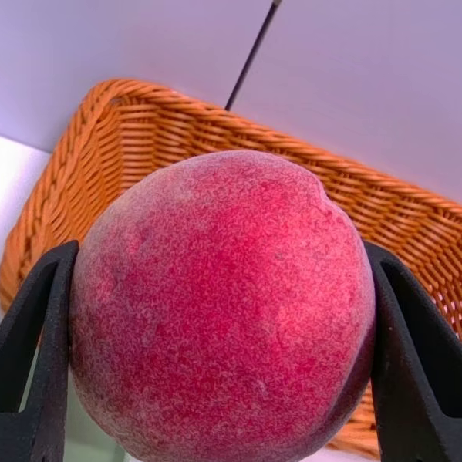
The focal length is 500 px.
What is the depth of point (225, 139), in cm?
32.8
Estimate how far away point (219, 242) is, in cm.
9.3
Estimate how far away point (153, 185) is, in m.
0.106
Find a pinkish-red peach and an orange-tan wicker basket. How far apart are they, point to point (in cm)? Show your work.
Pinkish-red peach: at (224, 282), depth ≈ 9.1 cm
Orange-tan wicker basket: at (142, 128), depth ≈ 32.6 cm
Gap in the image plane ≈ 10.4 cm
Depth gap = 32.6 − 9.1 = 23.5 cm
Distance = √(gap in the image plane² + depth gap²) = √(10.4² + 23.5²) = 25.7 cm
